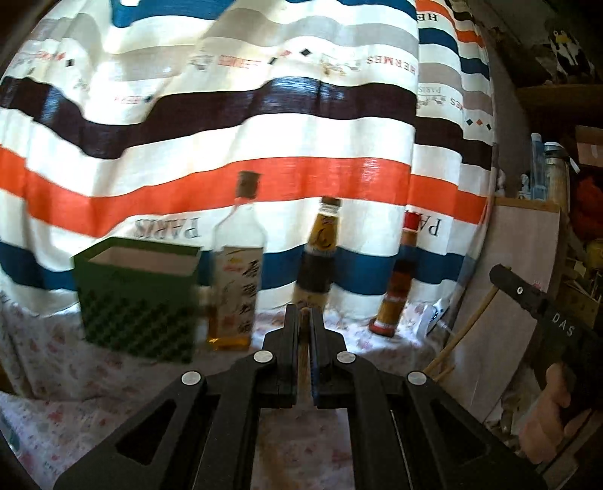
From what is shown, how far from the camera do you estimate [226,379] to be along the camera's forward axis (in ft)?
0.211

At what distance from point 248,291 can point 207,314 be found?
0.072m

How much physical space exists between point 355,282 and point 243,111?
1.007ft

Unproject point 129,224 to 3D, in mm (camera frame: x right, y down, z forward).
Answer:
(-276, -45, 301)

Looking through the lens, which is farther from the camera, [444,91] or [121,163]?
[444,91]

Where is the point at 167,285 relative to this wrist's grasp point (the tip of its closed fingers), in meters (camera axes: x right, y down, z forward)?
(-0.149, 0.003, 0.097)

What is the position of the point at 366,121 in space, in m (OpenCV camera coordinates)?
(0.098, -0.193, 0.294)

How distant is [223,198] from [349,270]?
8.42 inches

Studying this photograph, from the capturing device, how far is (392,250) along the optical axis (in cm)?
33.4

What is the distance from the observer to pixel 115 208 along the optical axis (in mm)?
258

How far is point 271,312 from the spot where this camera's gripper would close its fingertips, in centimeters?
30.8

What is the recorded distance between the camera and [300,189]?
0.332m

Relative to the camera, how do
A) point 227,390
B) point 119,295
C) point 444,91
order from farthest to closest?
point 444,91, point 119,295, point 227,390

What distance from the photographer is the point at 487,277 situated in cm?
36.1

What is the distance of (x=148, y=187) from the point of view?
27.1 centimetres

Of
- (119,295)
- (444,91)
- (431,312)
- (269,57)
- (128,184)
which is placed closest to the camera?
(119,295)

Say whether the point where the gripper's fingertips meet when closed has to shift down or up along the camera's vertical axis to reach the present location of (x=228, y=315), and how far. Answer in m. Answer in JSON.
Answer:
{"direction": "down", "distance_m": 0.051}

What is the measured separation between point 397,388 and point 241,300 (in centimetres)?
26.2

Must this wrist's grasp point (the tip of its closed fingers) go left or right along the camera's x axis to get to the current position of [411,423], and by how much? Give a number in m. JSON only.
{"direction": "right", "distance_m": 0.034}

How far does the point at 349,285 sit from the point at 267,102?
0.298m

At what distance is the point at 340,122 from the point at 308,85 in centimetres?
7.8

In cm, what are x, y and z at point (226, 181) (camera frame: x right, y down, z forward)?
(-10.4, -9.9, 30.6)

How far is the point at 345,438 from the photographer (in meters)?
0.272

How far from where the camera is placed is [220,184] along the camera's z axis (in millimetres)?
310

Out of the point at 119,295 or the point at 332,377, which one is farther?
the point at 119,295

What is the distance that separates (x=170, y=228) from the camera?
1.066 feet

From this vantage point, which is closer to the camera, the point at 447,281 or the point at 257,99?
the point at 257,99
